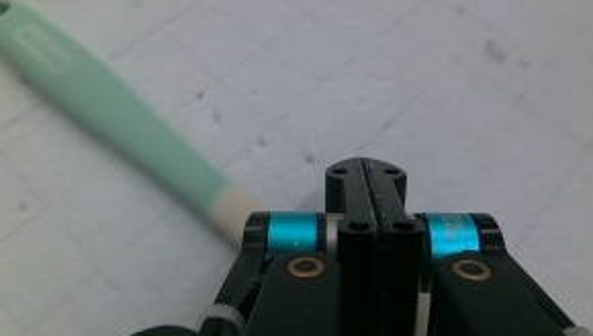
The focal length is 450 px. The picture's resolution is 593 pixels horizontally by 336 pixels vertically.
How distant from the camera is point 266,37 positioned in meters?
0.146

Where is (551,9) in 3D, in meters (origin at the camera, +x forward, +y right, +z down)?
(0.153, 0.090, -0.056)

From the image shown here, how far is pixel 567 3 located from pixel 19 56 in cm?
18.5

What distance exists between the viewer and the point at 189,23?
5.90 inches

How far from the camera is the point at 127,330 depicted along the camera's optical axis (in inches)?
4.03

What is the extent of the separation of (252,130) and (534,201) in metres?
0.080

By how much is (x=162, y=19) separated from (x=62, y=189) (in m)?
0.065

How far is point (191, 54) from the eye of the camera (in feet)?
0.470

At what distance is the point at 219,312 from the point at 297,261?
1.4 cm

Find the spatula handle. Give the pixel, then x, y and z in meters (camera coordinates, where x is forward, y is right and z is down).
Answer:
(97, 101), at (0.134, -0.059, -0.020)

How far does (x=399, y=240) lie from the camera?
74mm

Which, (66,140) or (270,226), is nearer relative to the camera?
(270,226)

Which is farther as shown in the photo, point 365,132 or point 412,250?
point 365,132

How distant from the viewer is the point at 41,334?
0.102m

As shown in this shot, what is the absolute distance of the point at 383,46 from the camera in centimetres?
14.4

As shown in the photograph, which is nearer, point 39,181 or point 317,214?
point 317,214

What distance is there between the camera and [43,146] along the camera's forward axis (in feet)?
0.416

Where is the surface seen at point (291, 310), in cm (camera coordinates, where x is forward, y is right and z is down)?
(6.0, -0.1, 1.9)
